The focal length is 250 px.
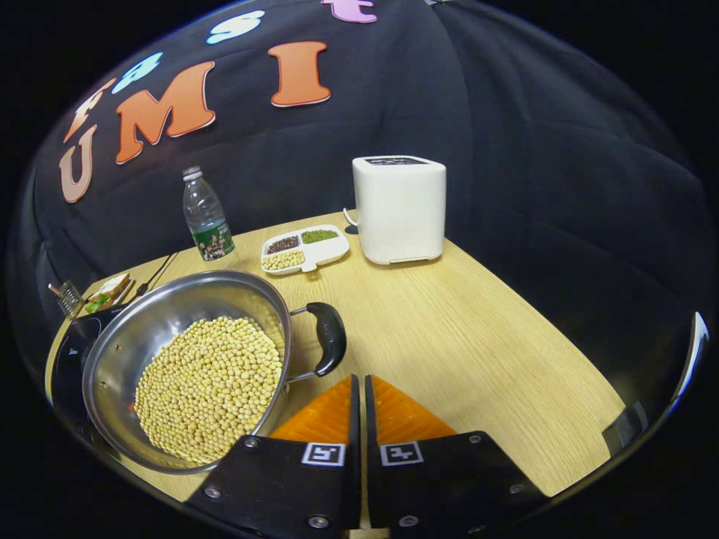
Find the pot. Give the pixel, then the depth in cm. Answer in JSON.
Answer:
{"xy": [191, 359], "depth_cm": 19.5}

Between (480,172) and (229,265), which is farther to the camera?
(480,172)

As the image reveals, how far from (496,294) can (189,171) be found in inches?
17.58

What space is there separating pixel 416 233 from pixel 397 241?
28 mm

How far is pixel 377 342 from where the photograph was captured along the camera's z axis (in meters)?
0.224

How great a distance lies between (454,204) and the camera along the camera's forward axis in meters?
0.644

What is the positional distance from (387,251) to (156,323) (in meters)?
0.324

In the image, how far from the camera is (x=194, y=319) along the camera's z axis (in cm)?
24.4

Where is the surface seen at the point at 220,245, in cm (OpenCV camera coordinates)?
(-20.0, -4.1, 30.3)

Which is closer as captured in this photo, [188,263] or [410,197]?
[410,197]

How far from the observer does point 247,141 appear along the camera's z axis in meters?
0.483

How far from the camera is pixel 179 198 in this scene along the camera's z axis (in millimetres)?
482

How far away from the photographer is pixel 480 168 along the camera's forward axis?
56.2 centimetres

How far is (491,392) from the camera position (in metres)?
0.154

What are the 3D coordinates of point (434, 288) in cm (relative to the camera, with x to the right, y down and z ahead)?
(9.5, 2.7, 29.0)

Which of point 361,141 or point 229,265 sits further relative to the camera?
point 361,141

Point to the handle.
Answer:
(329, 336)

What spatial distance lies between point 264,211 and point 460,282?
20.89 inches

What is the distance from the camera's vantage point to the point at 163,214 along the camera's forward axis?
0.481 metres
